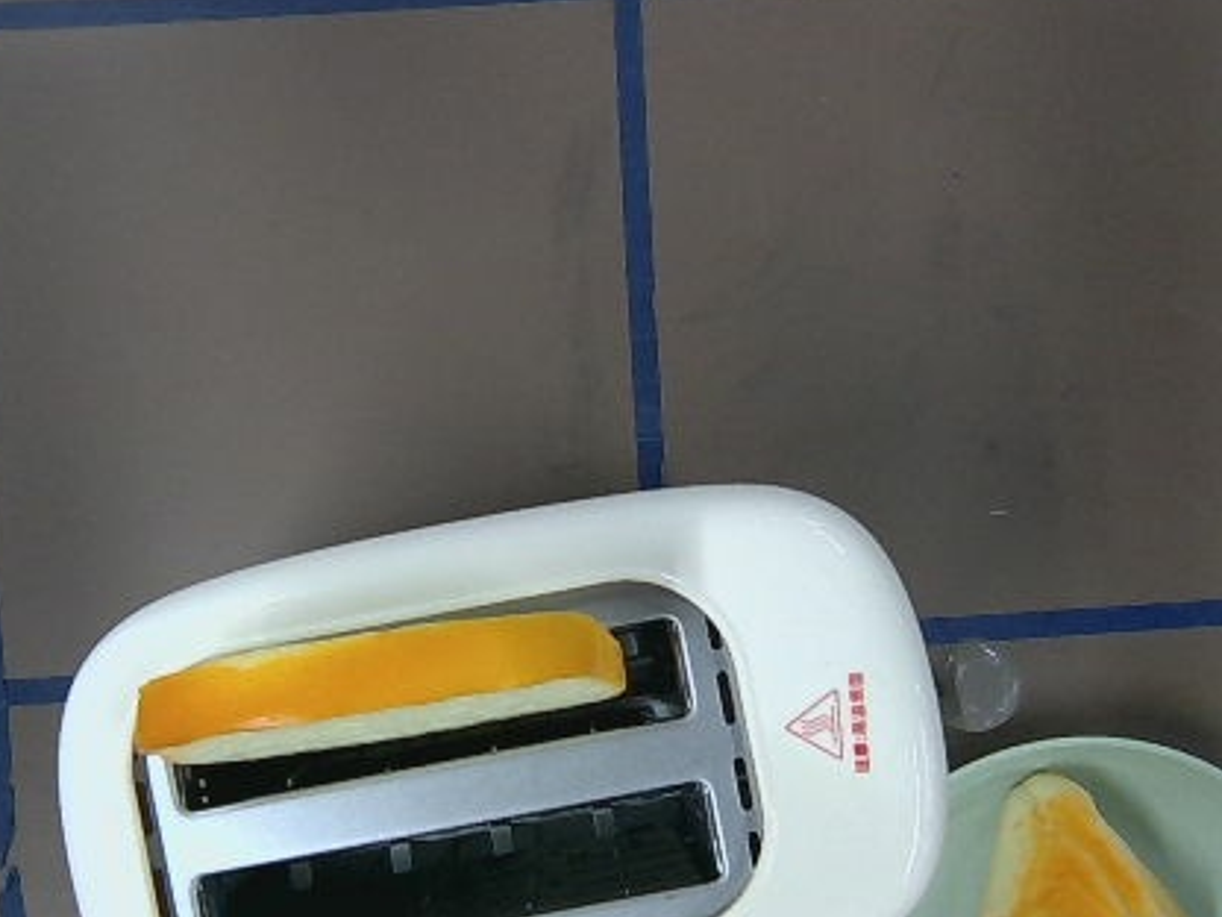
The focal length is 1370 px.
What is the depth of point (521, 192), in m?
0.489
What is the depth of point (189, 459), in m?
0.492
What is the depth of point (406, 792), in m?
0.340
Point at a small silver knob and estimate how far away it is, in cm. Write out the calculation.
Pixel: (979, 674)
Edge pixels: (970, 641), (987, 730)
Size in pixels = sqrt((987 - 970)**2 + (730 - 641)**2) = 91 px
Physical size ~ 2.4 cm
Distance from the camera = focal length * physical size / size in pixels = 1370 * 2.4 / 91 = 36.1 cm
